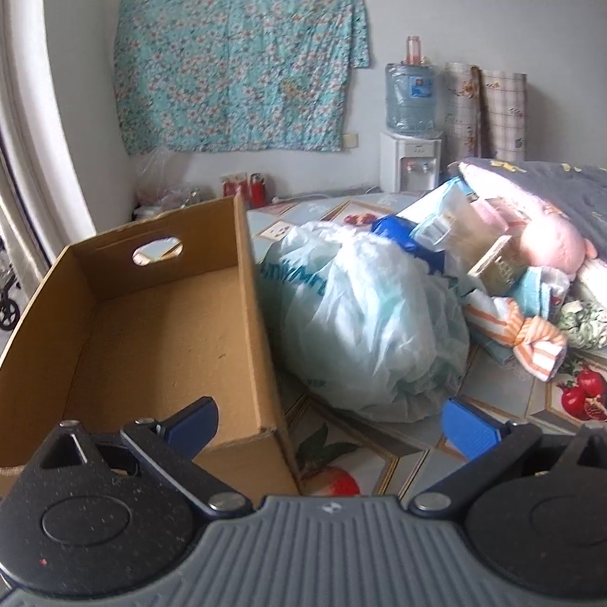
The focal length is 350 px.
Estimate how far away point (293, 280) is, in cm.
31.8
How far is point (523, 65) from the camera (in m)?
1.41
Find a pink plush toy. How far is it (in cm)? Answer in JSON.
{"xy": [551, 241], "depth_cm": 37.7}
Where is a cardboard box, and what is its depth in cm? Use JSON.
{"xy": [116, 340], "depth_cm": 41.4}
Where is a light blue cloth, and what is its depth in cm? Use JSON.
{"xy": [209, 74], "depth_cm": 138.4}
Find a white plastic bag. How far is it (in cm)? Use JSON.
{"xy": [359, 321], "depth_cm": 28.4}
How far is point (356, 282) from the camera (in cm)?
30.2
